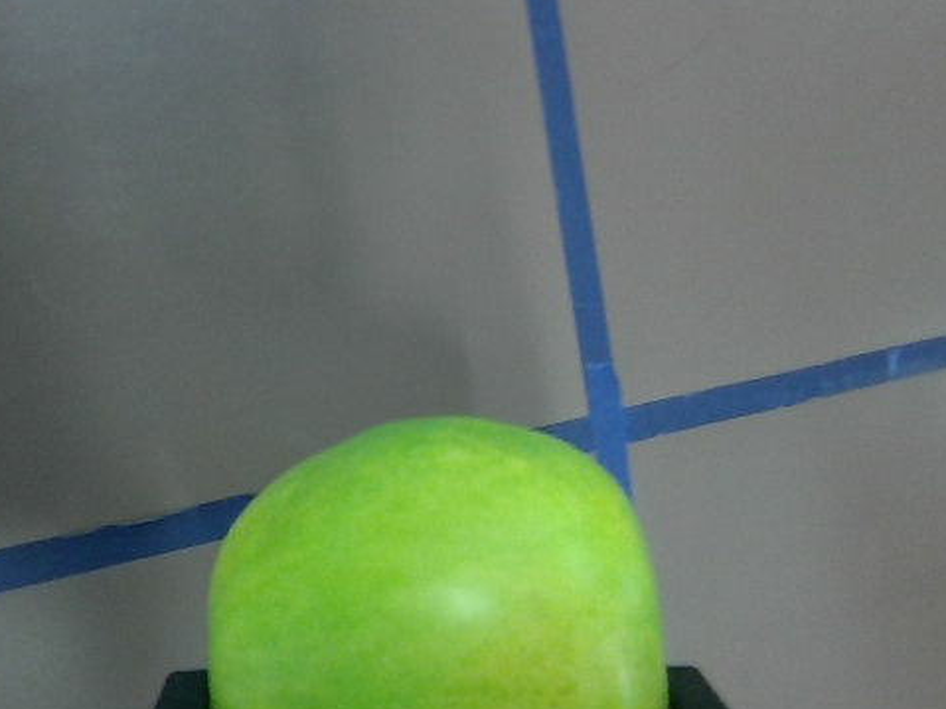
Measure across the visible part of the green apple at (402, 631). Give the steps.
Physical size: about 6.8 cm
Opposite edges: (210, 631), (660, 631)
Size in the image = 660 - 210 = 450 px
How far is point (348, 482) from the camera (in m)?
0.14
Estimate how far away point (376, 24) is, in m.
0.24
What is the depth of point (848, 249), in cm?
27.6
